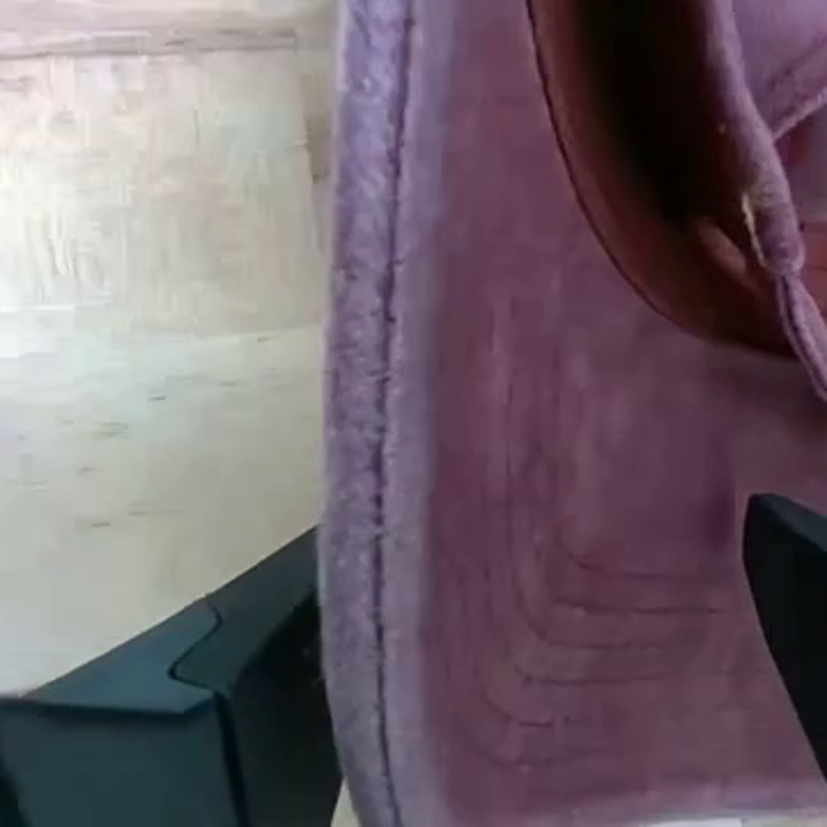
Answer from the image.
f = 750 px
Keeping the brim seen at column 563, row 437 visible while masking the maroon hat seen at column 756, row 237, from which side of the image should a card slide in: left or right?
Right.

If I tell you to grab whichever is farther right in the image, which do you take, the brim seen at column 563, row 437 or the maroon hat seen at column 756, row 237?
The maroon hat.

